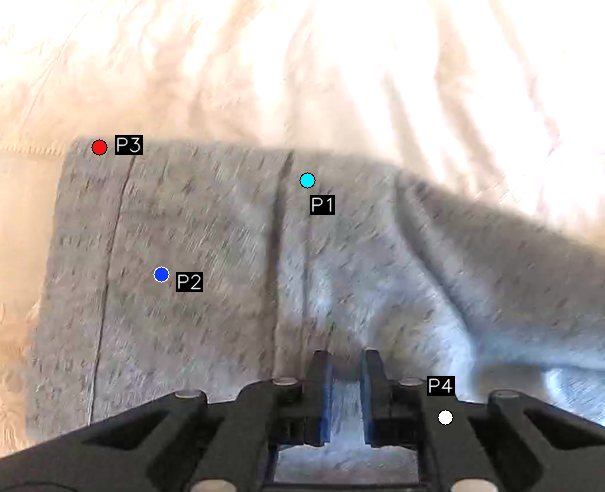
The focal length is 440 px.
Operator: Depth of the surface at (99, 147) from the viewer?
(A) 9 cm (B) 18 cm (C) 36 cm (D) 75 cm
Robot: (B)
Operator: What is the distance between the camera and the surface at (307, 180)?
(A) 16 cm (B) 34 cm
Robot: (A)
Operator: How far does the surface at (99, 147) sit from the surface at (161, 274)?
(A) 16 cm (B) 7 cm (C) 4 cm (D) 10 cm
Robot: (B)
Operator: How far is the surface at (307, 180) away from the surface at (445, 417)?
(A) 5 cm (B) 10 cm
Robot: (B)
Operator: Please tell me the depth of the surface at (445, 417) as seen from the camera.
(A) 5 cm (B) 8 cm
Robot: (B)
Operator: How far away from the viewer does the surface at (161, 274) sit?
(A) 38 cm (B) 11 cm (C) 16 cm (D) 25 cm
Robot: (C)
